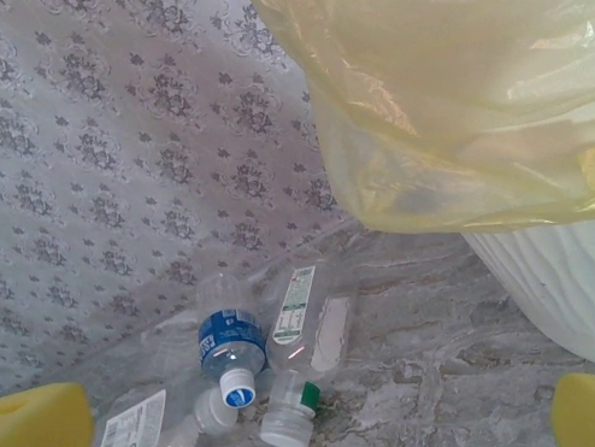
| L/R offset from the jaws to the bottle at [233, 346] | Left: 3.1 in |
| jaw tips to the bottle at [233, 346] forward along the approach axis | 11.1 in |
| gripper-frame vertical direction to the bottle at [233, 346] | Down |
